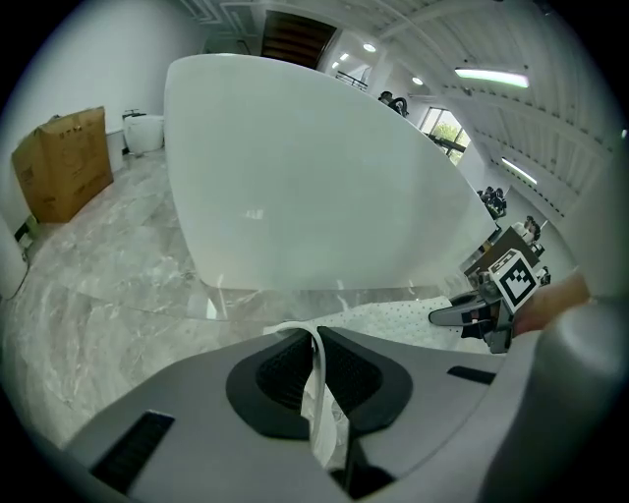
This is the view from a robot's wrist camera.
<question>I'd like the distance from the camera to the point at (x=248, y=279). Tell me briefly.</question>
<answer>Approximately 45.1 cm.</answer>
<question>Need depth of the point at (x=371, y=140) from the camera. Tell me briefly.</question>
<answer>It's roughly 21.4 cm from the lens.</answer>
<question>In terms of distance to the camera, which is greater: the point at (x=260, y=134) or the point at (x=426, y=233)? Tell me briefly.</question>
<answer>The point at (x=426, y=233) is deeper.</answer>
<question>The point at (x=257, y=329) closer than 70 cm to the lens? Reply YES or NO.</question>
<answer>YES.</answer>
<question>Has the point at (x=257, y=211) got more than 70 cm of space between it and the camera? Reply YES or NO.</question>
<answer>NO.</answer>
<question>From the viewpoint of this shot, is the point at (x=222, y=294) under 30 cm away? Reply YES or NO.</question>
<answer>NO.</answer>
